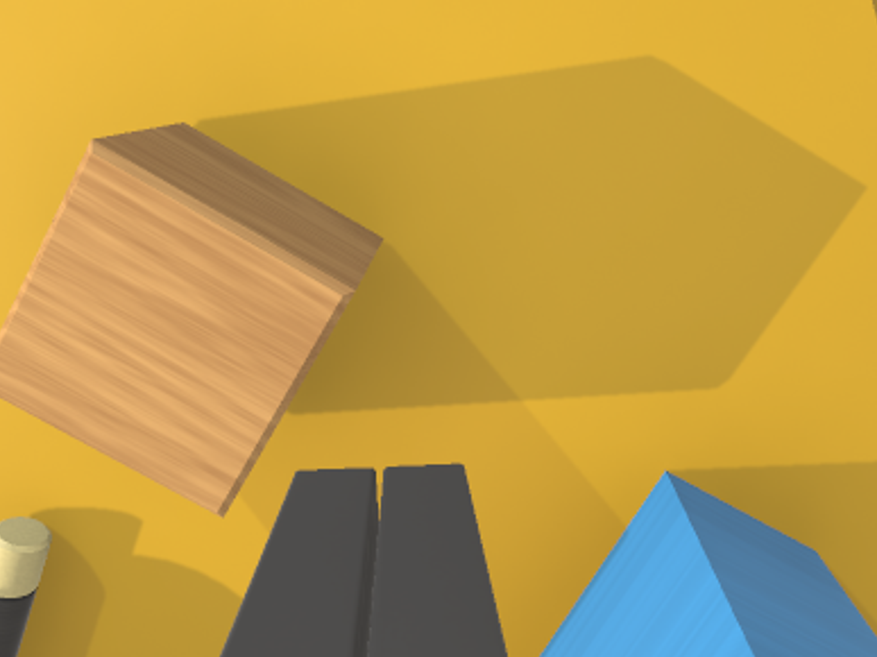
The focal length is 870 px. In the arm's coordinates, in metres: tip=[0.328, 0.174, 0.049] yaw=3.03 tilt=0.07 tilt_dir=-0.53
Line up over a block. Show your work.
Block: pixel (177, 309)
Where the gripper would land: (421, 319)
Offset right in the image: about -0.035 m
Offset up in the image: about 0.016 m
Image right, in the arm's axes = (cos(yaw), sin(yaw)) = (cos(3.03), sin(3.03)) = (-0.994, 0.111)
Image up, in the arm's axes = (-sin(yaw), cos(yaw)) = (-0.111, -0.994)
Move = offset right * image right + offset up * image up = -0.035 * (-0.994, 0.111) + 0.016 * (-0.111, -0.994) = (0.033, -0.020) m
Target = tip + move = (0.328, 0.174) + (0.033, -0.020) = (0.361, 0.154) m
Length of the move = sqrt(0.033^2 + (-0.020)^2) = 0.039 m
Lined up to begin with (within 0.02 m)? 0.039 >= 0.02, so no
